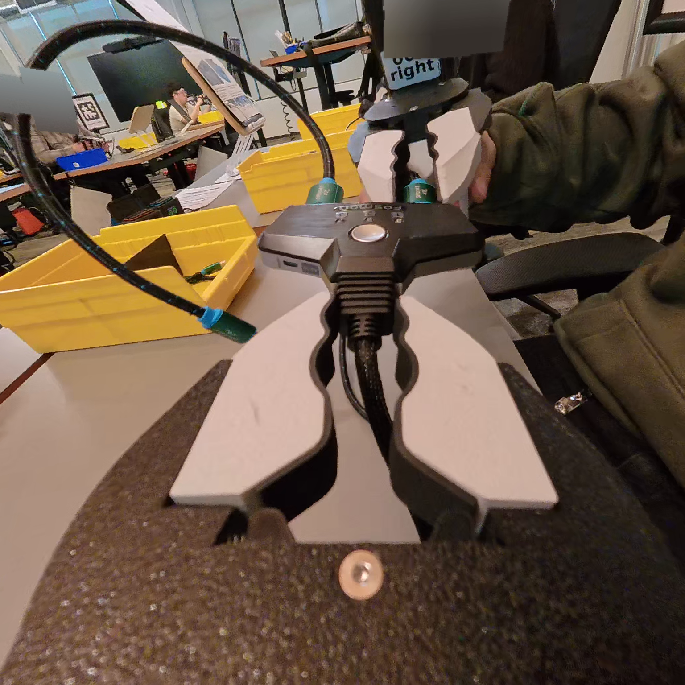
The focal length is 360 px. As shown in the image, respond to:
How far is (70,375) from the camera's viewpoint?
47.2 centimetres

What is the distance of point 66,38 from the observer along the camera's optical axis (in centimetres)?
14.9

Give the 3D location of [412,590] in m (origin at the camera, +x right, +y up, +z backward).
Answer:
(0.010, -0.033, -0.049)

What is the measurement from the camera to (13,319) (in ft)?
1.59

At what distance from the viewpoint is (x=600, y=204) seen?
0.32 meters

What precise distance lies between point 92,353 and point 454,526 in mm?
566

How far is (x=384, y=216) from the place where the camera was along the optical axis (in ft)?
0.52

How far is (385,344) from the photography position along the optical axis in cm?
37.7

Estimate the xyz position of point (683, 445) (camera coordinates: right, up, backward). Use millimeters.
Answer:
(206, -61, -205)

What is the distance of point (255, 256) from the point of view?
59.0cm

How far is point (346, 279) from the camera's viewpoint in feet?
0.44

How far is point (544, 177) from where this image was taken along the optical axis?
29.7 centimetres

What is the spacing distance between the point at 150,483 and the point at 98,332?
20.04 inches

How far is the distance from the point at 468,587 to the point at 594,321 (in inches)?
12.44

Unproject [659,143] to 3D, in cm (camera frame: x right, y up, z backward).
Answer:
(27.6, 17.3, -28.6)

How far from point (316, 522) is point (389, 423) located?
0.535ft

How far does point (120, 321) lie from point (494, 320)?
17.76 inches

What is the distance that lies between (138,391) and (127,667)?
0.42 m
